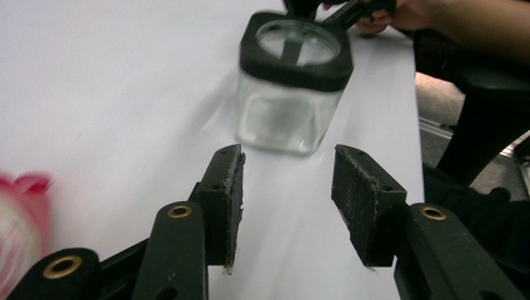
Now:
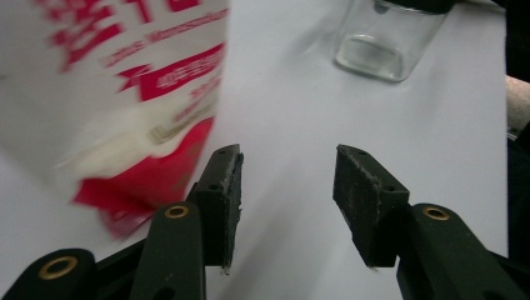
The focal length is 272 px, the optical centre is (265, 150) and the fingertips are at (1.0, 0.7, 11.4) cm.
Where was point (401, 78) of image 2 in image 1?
[313, 148]
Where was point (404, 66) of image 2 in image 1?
[317, 130]
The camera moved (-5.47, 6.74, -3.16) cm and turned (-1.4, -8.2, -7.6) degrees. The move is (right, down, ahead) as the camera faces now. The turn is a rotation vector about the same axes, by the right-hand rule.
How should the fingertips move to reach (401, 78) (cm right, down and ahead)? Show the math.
Same point in image 1: (313, 148)
Lens distortion: small
With the camera's turn undone = (313, 148) rotated by (1.4, 8.2, 7.6) degrees = (355, 150)
Parallax in y = 150 - 78 = 72 px
Pixels from centre = 150 - 150 = 0 px
Depth = (focal length · move down - pixels from centre · move ahead) / parallax = (272 · 6.74 - 0 · (-3.16)) / 72 = (1833.28 - 0) / 72 = 1833.28 / 72 = 25.5 cm
Right of the camera ≈ 13.0 cm
Down from the camera ≈ -6.8 cm
Offset = (right, down, depth) - fingertips = (13.0, -6.8, 25.5) - (1.0, 0.7, 11.4) = (12.0, -7.5, 14.1) cm
Between the fingers? no
